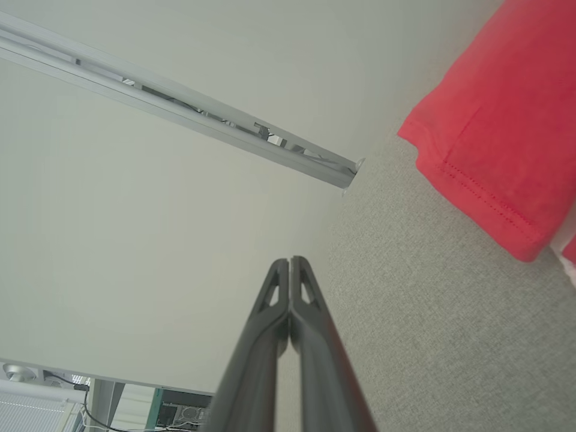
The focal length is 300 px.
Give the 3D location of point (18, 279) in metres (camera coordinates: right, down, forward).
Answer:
(-0.741, 0.175, 0.777)

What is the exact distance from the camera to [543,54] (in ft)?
0.458

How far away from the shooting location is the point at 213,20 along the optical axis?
22.86 inches

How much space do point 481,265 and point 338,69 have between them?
0.562 metres

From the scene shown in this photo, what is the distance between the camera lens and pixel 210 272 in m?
0.849

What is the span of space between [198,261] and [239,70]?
1.635ft

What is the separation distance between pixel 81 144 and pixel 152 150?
142mm

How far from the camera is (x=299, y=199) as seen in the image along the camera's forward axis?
767mm

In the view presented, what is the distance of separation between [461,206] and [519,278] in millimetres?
52

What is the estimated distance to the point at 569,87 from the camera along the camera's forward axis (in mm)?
125

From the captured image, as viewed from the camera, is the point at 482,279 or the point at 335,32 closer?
the point at 482,279

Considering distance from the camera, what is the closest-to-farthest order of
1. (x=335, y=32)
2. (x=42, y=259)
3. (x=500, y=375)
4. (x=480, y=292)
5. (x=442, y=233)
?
(x=500, y=375) → (x=480, y=292) → (x=442, y=233) → (x=335, y=32) → (x=42, y=259)

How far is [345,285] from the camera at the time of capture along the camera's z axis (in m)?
0.320

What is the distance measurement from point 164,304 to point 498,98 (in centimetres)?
94.2

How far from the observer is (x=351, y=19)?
1.939 ft

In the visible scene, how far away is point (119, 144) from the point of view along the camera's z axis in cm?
66.5

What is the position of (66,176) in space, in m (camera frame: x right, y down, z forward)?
(-0.501, -0.090, 0.664)

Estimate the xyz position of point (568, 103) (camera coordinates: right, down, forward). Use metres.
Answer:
(0.118, -0.048, 0.124)

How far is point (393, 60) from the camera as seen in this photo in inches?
24.87

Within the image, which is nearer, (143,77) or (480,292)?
(480,292)

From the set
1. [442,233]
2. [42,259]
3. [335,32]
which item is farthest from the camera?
[42,259]

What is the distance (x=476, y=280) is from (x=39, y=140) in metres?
0.805

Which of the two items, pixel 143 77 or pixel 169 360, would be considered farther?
pixel 169 360
